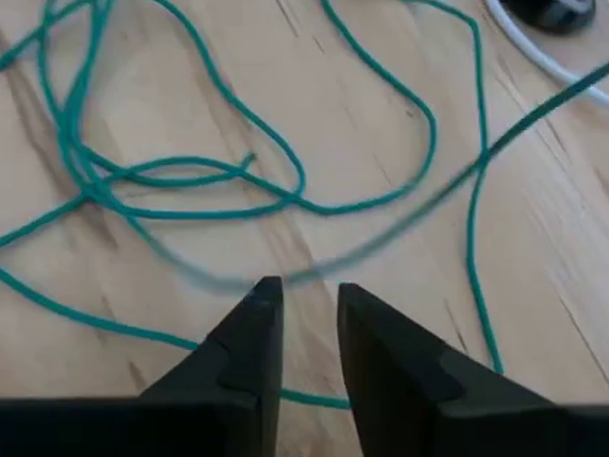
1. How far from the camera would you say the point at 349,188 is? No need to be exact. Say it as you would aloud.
Seventeen centimetres.
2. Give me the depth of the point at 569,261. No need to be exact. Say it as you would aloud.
Nineteen centimetres.
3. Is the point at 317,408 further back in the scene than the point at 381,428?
Yes.
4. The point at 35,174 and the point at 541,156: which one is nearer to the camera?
The point at 35,174.
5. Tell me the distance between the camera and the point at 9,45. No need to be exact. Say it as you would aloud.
Fourteen centimetres.
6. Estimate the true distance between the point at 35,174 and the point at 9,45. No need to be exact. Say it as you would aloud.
Five centimetres.
